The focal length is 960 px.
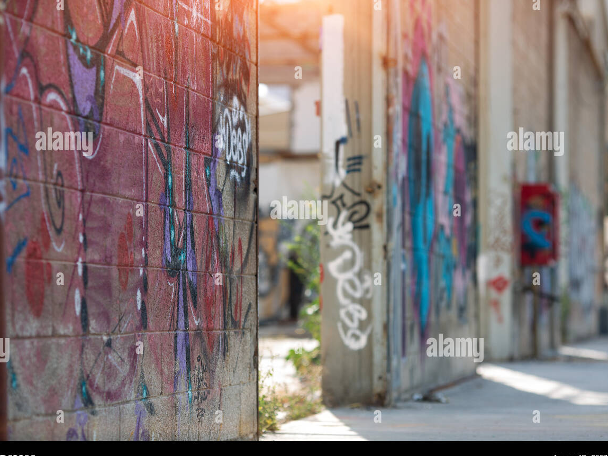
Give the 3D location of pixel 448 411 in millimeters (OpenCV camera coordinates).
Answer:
(1225, 1553, 8065)

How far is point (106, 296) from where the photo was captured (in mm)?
4345

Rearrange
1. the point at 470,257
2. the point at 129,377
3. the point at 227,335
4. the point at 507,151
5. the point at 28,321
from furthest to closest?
the point at 507,151, the point at 470,257, the point at 227,335, the point at 129,377, the point at 28,321

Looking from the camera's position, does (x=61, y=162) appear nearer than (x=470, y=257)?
Yes

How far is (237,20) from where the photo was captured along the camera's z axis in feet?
19.6

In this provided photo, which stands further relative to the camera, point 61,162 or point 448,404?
point 448,404

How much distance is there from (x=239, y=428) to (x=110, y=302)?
5.77 ft

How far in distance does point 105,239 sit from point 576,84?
19441 mm

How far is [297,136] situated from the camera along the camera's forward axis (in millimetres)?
25988

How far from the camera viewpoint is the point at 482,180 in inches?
555

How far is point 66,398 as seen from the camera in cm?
402

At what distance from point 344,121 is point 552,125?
36.7 feet

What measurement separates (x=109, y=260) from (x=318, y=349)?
5.85 meters

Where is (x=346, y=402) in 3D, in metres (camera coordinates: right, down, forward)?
(0.36, 1.48, 8.10)

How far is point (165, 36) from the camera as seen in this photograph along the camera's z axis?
16.3 feet

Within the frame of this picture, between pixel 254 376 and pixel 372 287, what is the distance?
7.22ft

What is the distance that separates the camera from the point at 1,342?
356 cm

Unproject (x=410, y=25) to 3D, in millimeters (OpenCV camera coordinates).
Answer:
(1026, -1943, 9193)

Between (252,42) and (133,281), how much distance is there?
224 centimetres

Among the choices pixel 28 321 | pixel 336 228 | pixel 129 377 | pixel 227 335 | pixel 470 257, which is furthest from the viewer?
pixel 470 257

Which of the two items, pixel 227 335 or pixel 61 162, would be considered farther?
pixel 227 335

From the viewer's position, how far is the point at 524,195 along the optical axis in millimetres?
15273

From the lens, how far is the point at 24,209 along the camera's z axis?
374 centimetres
